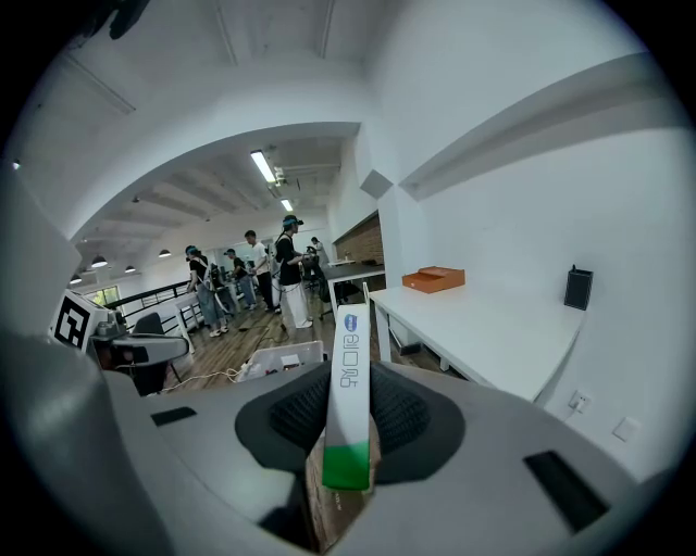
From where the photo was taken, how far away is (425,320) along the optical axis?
0.521m

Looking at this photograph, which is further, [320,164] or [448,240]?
[320,164]

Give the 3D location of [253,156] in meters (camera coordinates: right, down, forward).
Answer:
(-1.734, -2.199, 2.312)

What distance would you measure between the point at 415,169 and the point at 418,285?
2.649ft

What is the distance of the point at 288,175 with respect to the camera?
3.326 m

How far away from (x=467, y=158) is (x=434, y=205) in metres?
0.425

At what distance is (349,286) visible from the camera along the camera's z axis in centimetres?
263.8

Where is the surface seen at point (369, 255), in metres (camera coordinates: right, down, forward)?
(0.343, -0.413, 2.930)

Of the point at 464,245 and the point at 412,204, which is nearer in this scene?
the point at 464,245

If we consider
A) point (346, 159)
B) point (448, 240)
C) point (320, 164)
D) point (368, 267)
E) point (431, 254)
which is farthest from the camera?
point (320, 164)

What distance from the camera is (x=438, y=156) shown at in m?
0.788

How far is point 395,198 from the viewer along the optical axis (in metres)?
1.275

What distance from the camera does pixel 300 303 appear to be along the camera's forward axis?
2.374 meters

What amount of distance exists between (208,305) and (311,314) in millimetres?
1862

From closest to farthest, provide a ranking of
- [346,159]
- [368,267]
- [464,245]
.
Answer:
[464,245] → [368,267] → [346,159]

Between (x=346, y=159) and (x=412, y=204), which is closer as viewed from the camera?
(x=412, y=204)

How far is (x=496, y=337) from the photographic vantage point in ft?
1.117

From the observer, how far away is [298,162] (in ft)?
10.862

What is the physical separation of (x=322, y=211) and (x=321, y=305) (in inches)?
158.18

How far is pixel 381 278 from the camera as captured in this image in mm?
2529

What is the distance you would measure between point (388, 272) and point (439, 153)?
45.25 inches

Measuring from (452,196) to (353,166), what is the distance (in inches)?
81.62

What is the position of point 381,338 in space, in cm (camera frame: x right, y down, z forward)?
(19.5, 37.6, 98.9)
